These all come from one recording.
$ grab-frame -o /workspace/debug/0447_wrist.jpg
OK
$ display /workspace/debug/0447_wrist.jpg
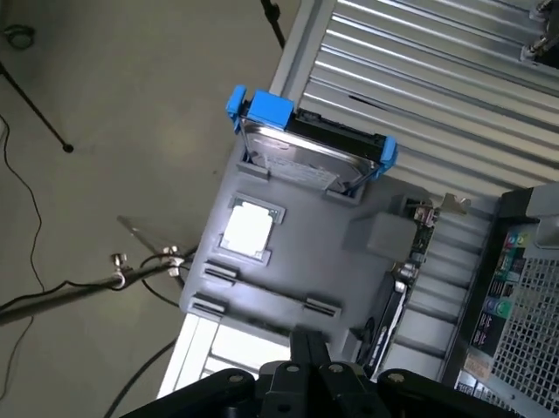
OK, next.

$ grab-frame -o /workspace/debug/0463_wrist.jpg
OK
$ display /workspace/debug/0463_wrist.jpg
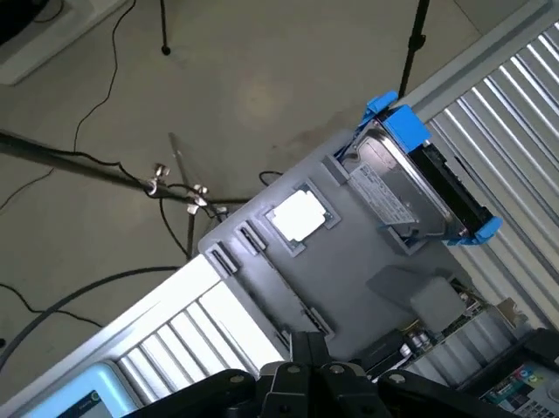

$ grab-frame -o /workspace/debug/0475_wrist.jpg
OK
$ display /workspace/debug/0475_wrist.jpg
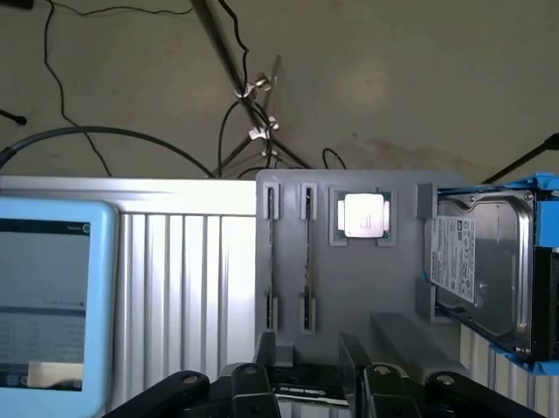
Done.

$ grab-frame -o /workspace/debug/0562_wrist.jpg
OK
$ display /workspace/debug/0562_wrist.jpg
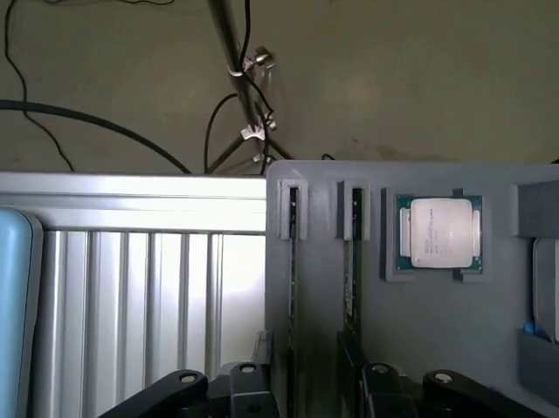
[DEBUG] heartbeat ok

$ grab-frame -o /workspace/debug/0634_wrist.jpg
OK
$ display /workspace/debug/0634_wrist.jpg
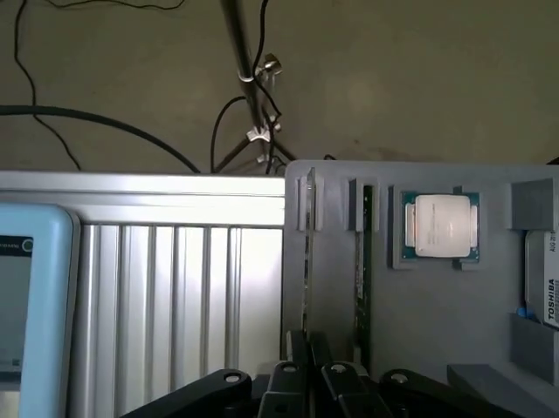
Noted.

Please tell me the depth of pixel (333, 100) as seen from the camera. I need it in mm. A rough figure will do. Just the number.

1137

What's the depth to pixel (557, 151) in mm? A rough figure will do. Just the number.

1138

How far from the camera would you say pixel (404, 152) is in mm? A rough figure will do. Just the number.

1131

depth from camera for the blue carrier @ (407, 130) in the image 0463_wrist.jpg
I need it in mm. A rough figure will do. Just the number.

215

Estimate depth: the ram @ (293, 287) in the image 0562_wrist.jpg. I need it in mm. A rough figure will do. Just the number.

214

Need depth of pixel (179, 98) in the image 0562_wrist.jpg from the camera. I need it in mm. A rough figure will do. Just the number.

1107

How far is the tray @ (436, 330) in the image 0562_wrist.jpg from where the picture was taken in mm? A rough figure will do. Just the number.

217

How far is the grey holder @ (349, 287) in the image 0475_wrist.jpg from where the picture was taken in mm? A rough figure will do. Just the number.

345

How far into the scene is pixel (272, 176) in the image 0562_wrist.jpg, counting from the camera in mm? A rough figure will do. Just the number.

218

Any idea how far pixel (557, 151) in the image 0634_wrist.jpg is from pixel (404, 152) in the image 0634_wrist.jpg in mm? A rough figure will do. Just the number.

518

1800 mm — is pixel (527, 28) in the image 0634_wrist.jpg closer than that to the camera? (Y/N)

Y

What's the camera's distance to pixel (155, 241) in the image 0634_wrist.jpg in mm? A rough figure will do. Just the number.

250

